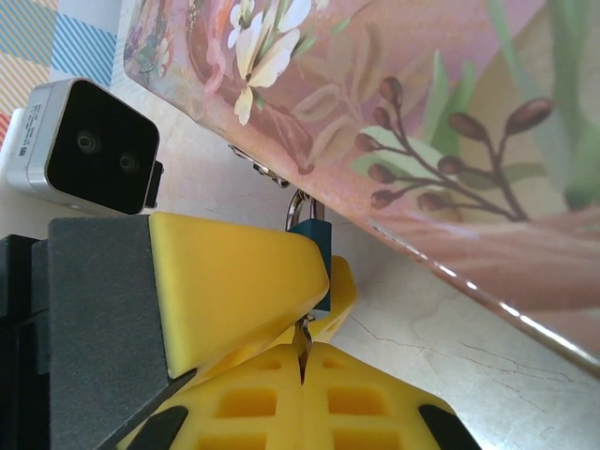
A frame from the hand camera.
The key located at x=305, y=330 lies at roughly 97 mm from the camera.
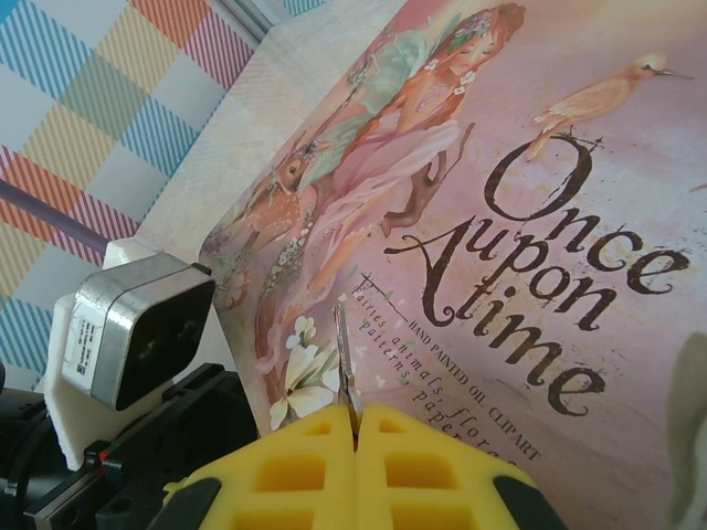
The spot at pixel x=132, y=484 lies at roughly 142 mm from the camera.
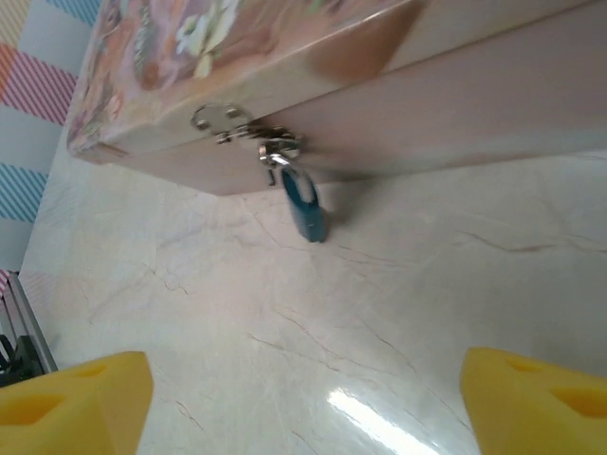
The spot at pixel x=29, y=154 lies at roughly 615 mm from the camera.
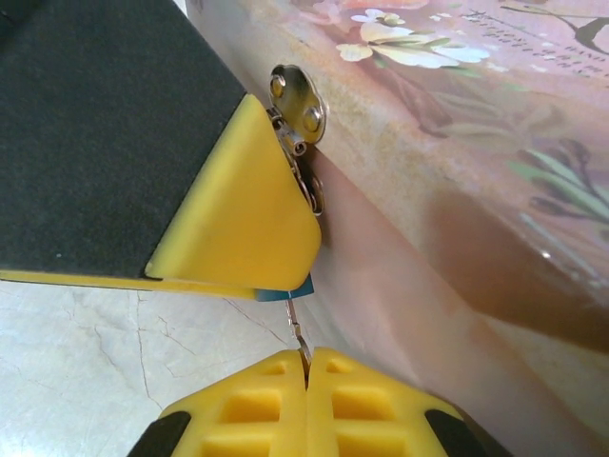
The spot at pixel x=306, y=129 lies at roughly 75 mm from the camera.
